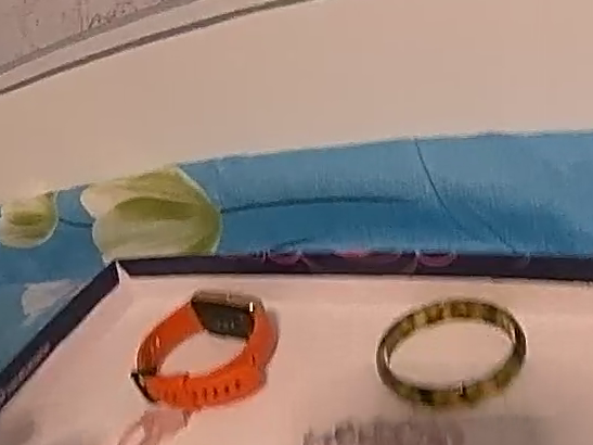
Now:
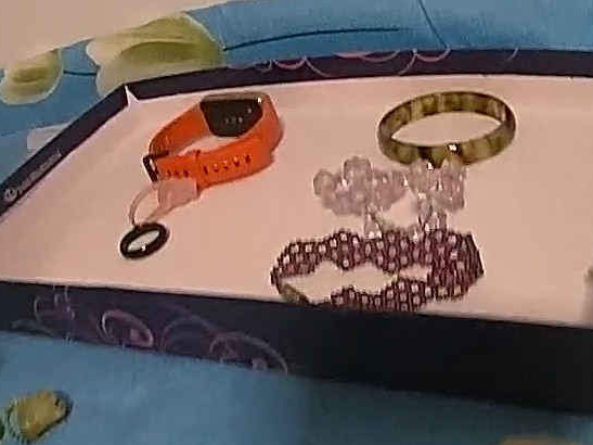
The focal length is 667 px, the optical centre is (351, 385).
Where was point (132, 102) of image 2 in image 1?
[125, 280]
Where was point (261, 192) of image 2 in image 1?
[253, 421]
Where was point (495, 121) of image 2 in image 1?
[504, 340]
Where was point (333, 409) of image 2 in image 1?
out of view
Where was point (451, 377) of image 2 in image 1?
out of view
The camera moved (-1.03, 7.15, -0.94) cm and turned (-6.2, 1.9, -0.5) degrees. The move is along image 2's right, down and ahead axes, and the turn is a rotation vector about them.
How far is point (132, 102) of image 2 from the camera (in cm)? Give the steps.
Same point in image 1: (125, 280)
Lens distortion: too large to triangulate
Depth ≈ 37.0 cm
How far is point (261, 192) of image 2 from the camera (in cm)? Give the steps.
Same point in image 1: (253, 421)
Lens distortion: too large to triangulate
Depth ≈ 28.1 cm
